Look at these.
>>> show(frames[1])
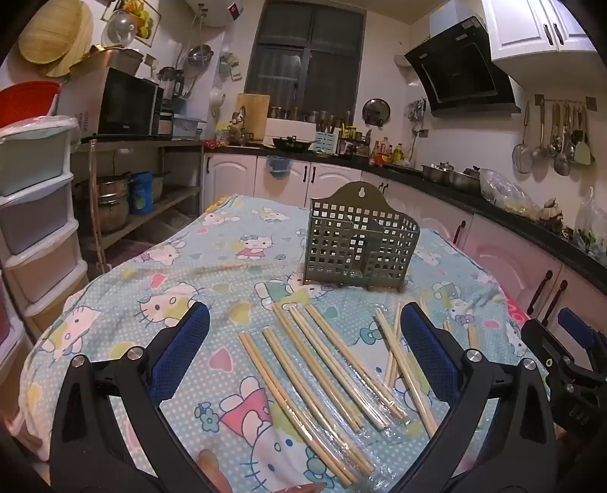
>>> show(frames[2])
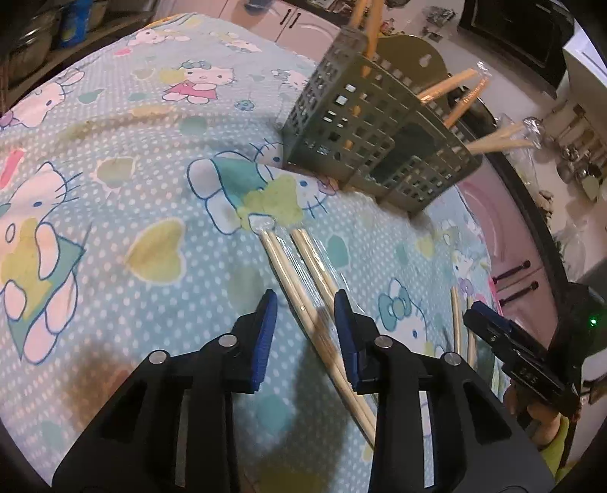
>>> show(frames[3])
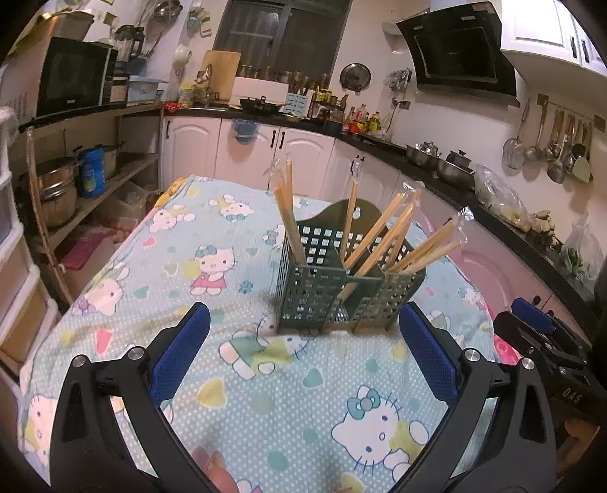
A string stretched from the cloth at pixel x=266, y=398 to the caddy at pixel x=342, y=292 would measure 15.1 cm.
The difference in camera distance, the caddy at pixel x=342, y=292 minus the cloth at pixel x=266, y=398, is 7.1 cm.
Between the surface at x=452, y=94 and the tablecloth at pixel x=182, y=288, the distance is 178.9 cm.
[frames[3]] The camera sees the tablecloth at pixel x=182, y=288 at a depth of 29.7 cm.
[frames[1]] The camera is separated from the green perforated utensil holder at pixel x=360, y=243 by 36.2 cm.
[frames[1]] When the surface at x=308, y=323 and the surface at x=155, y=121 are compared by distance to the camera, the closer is the surface at x=308, y=323.
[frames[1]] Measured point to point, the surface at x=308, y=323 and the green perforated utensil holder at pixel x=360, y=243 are 15.6 cm apart.
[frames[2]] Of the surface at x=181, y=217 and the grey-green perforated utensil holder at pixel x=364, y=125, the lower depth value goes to the surface at x=181, y=217.
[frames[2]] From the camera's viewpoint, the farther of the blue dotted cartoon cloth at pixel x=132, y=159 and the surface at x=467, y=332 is the surface at x=467, y=332.
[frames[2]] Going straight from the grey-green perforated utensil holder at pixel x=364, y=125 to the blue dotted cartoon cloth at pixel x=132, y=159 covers 16.3 cm.
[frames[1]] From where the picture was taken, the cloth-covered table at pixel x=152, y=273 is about 30.8 cm away.
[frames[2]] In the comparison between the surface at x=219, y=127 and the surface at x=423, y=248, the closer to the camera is the surface at x=219, y=127.
